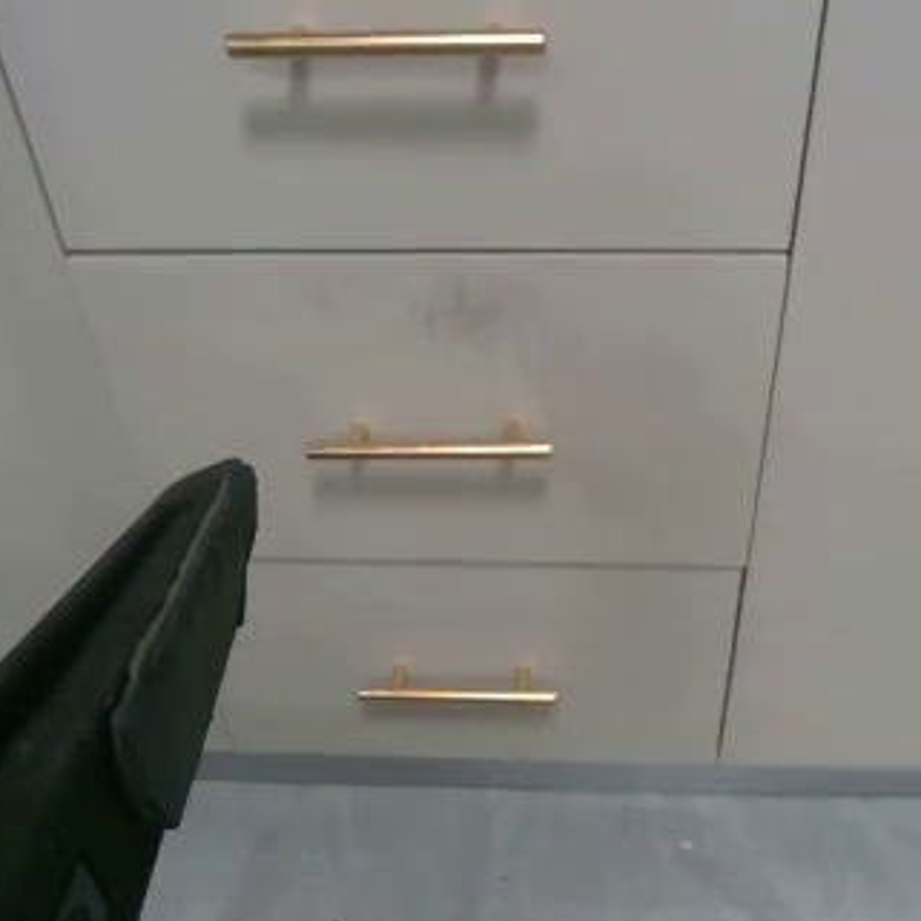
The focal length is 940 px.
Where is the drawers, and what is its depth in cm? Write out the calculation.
Pixel: (426, 403)
Edge pixels: (121, 411), (761, 411)
Apparent size = 761 - 121 = 640 px
Physical size ~ 40.3 cm
Distance = focal length * physical size / apparent size = 940 * 40.3 / 640 = 59.2 cm
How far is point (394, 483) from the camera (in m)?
0.626
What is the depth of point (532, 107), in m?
0.473
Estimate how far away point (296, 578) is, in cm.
68.6
